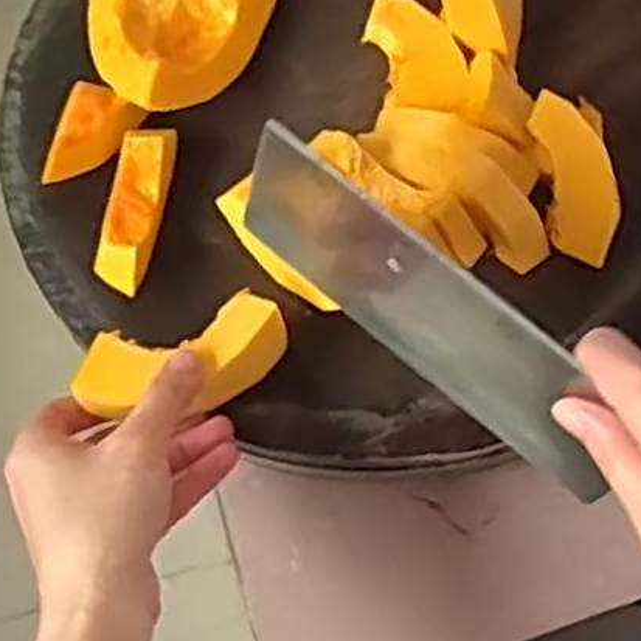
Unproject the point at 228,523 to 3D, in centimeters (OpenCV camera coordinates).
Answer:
(-4.5, 10.0, 52.0)

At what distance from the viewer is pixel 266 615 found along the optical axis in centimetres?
50.6

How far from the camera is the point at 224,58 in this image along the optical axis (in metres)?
0.51

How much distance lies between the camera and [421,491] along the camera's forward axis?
0.51 metres

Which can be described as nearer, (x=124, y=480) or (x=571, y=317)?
(x=124, y=480)

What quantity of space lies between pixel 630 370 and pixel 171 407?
18.5 centimetres

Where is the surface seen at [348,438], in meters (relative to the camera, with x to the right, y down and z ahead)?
(0.013, 0.052, 0.466)

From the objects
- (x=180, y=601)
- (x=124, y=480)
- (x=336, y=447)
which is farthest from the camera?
(x=180, y=601)

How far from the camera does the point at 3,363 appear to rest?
58.3cm

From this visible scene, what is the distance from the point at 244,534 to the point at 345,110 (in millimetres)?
217

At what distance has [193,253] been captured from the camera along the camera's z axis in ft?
1.66

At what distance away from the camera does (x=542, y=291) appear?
0.48 metres

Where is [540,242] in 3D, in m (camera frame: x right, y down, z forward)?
(0.102, -0.036, 0.473)

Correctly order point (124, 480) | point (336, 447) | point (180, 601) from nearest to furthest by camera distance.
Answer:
point (124, 480), point (336, 447), point (180, 601)

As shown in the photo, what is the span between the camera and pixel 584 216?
18.67 inches

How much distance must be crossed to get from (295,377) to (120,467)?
109mm

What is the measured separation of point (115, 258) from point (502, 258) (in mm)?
181

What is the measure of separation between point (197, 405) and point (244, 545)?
103 mm

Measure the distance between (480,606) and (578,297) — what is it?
15.3 cm

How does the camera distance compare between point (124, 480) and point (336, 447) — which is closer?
point (124, 480)

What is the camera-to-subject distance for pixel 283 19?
0.54 m

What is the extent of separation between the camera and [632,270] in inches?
18.73
